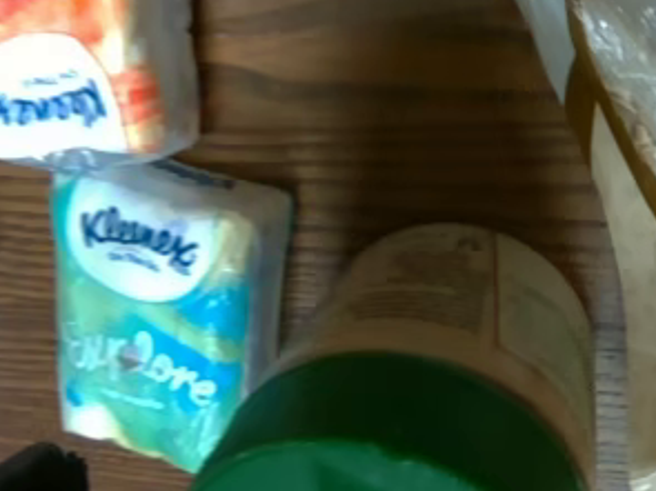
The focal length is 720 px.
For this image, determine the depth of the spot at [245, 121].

The camera is separated from the spot at [245, 121] by 18.0 centimeters.

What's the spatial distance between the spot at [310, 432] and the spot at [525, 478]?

The straight-line distance between the spot at [310, 432] and the spot at [525, 478] is 3.0 centimeters.

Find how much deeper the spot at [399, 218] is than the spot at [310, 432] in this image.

The distance from the camera to the spot at [399, 218] exceeds that to the spot at [310, 432] by 7.6 centimeters.

